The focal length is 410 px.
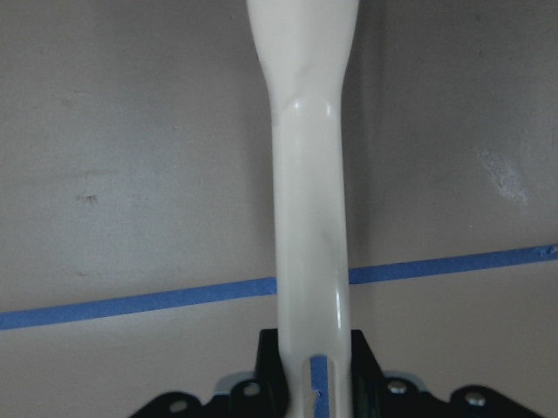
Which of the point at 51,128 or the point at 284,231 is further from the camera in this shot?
the point at 51,128

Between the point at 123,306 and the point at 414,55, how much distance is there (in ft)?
0.638

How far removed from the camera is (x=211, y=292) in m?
0.218

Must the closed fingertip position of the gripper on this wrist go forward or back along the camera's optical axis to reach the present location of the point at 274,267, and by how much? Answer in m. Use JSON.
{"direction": "forward", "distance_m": 0.058}

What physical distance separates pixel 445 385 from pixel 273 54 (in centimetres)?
22.6

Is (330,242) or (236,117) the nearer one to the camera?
(330,242)

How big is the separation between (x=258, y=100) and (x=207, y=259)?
8.5 centimetres

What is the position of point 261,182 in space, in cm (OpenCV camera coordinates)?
(-0.9, -1.3, 20.4)

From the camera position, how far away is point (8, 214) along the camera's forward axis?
19.5 cm

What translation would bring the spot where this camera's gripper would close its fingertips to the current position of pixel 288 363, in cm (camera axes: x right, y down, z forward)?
(-0.9, -0.8, -2.9)

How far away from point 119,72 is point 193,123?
0.128 feet

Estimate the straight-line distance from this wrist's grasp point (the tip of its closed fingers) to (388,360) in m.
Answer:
0.103

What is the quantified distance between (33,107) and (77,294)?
0.095 metres

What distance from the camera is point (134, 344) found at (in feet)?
0.727

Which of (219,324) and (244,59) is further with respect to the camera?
(219,324)

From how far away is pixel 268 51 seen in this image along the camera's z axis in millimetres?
137

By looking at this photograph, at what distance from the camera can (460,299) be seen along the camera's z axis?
236 mm

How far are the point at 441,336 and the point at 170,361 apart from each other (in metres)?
0.159

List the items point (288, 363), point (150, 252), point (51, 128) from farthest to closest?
point (150, 252) > point (51, 128) > point (288, 363)

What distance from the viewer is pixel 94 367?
223 millimetres

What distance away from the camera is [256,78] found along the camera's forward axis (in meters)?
0.190

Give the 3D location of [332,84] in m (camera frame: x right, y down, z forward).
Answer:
(0.017, -0.042, 0.136)

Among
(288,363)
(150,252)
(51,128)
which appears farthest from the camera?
(150,252)

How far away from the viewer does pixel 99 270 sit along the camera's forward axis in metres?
0.208

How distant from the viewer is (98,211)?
0.199 metres

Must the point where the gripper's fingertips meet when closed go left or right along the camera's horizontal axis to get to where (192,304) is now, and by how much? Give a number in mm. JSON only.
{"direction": "left", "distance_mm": 59}

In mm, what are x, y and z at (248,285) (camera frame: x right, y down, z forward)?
(-17, 41, 219)
